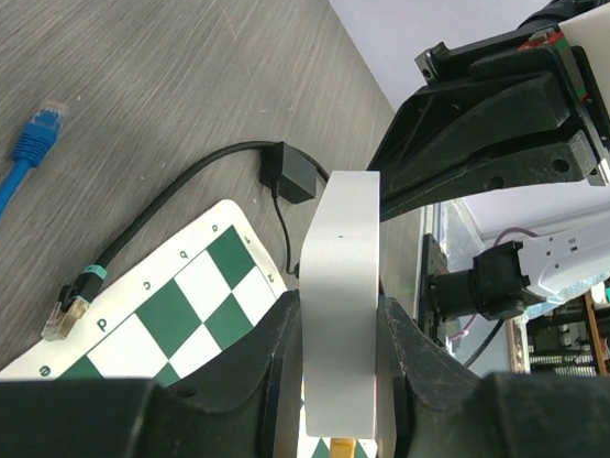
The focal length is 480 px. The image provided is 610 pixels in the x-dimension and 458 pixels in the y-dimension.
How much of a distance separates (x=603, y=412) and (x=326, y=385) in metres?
0.12

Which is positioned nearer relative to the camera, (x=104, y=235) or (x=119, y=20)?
(x=104, y=235)

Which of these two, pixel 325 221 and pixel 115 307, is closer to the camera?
pixel 325 221

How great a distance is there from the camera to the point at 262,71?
465 mm

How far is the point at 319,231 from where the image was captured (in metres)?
0.14

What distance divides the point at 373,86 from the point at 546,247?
0.34m

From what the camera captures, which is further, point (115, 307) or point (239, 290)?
point (239, 290)

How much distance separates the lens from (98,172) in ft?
0.96

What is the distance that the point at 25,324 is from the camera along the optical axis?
238 mm

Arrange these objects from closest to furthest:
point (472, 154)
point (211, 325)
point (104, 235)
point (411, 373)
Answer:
point (411, 373), point (472, 154), point (104, 235), point (211, 325)

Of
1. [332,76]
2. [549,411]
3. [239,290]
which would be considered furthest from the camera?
[332,76]

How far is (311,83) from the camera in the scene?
540mm

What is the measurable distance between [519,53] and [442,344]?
19.41 inches

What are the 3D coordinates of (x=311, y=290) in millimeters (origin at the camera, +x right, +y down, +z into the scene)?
(2, 17, 135)

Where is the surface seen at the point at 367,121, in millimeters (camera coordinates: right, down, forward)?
(86, -145, 642)

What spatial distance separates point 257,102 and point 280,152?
6.2 centimetres

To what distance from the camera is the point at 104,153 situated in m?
0.30

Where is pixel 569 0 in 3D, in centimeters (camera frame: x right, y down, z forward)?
(13.6, -11.7, 23.4)

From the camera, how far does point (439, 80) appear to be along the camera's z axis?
0.855 feet

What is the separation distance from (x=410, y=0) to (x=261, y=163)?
0.39m

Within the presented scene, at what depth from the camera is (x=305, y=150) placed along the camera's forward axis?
0.49 m

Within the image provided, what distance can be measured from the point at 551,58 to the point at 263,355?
171mm

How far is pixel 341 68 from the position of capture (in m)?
0.62
